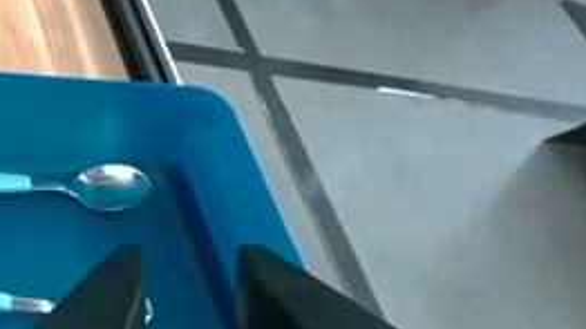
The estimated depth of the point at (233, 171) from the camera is 15.3 inches.
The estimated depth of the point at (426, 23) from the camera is 114.2 inches.
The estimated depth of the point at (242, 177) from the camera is 15.1 inches.
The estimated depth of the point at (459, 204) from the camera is 89.7 inches.
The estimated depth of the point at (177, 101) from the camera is 15.1 inches.
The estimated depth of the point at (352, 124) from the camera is 86.7 inches.
